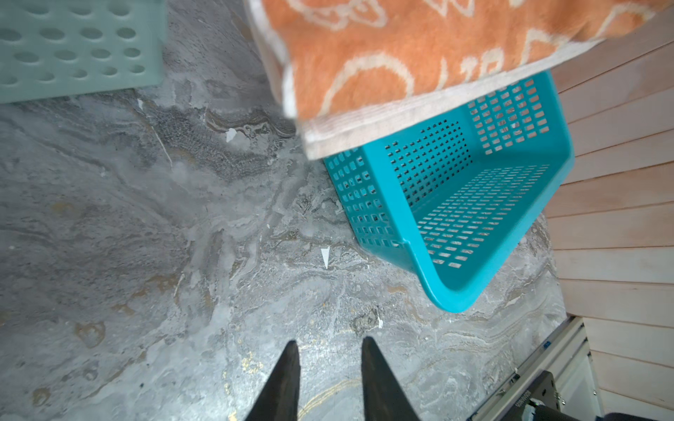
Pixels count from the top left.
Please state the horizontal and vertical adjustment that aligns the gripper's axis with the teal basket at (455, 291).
right 85mm, then down 24mm
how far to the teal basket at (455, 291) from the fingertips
approx 105mm
